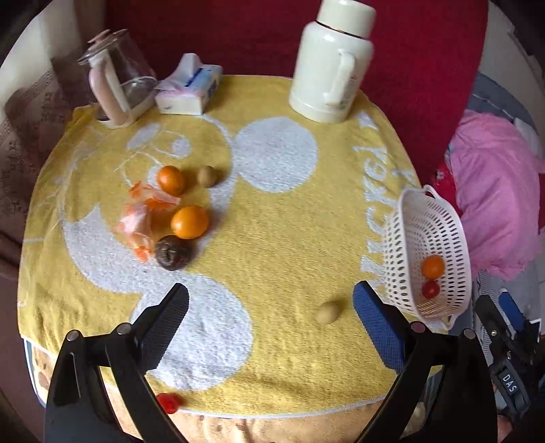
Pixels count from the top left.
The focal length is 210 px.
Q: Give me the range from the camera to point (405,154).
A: 36.5 cm
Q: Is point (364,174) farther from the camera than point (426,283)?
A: yes
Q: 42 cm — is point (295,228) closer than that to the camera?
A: yes
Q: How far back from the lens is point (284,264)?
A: 24.6 cm
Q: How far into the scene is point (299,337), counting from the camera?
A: 21.3 cm
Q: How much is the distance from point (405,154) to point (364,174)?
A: 16.1 cm
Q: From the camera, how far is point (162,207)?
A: 22.2 cm
